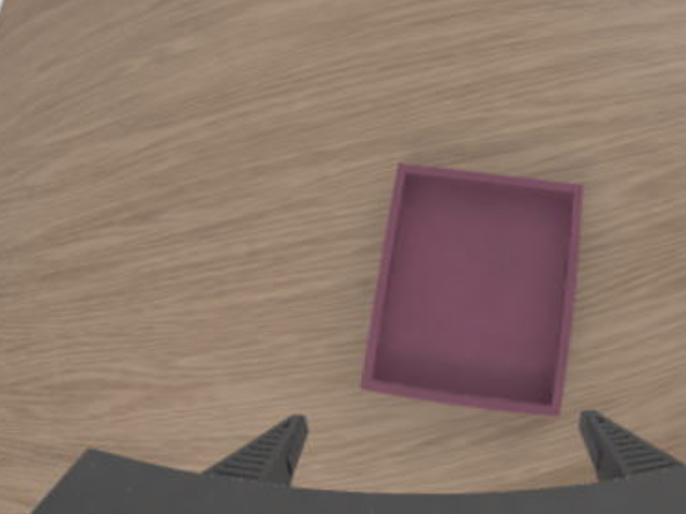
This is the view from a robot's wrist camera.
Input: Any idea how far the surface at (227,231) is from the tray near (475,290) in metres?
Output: Approximately 0.167 metres
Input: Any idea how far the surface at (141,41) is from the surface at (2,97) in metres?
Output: Approximately 0.213 metres
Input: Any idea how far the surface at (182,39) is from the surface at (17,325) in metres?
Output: Approximately 0.289 metres
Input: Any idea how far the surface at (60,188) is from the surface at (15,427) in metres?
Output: Approximately 0.216 metres
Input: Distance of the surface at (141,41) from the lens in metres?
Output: Approximately 0.382 metres
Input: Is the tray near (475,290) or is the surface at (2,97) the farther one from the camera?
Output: The surface at (2,97)
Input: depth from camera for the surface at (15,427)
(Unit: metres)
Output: Approximately 0.349 metres
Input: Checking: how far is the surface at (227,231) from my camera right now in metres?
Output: Approximately 0.321 metres
